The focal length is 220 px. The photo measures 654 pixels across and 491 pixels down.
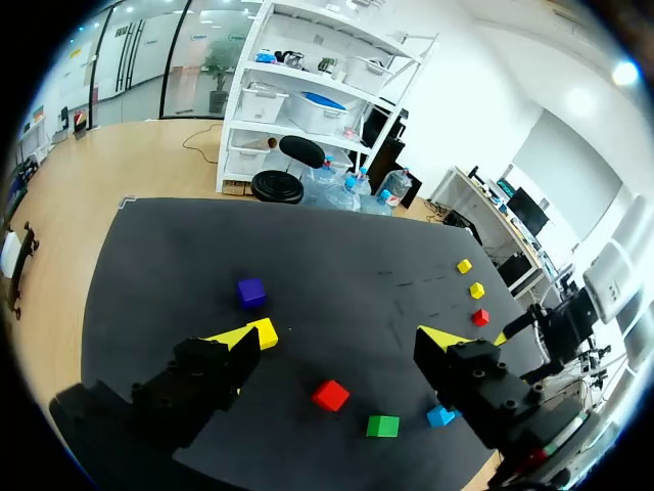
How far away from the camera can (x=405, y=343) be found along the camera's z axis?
0.330 m

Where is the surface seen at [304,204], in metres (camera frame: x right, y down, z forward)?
(-0.221, -0.306, 1.399)

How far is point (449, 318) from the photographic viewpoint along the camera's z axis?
1.354ft

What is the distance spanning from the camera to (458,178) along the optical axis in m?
2.723

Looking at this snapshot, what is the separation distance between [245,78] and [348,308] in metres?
1.741

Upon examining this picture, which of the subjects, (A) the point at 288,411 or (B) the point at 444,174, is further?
(B) the point at 444,174

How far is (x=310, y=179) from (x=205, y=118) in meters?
2.380

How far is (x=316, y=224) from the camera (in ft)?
1.449

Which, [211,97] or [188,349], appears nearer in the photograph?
[188,349]

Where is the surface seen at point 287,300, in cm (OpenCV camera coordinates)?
(-7.3, 7.4, 30.4)

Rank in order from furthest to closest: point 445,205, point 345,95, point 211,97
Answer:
point 445,205 → point 211,97 → point 345,95

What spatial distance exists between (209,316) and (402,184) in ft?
6.797

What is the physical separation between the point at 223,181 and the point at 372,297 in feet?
5.110

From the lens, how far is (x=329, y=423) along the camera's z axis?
0.204 metres

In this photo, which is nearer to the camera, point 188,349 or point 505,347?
point 188,349

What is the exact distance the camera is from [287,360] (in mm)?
245

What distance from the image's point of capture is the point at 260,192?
1.064 m

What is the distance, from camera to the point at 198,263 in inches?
10.85

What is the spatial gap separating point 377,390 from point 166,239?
0.402 metres

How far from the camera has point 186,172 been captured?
1408 millimetres

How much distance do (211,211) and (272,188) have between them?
0.848 metres

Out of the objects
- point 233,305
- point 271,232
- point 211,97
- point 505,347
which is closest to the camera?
point 233,305

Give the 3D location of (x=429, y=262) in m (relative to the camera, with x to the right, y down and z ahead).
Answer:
(0.241, 0.032, 0.524)
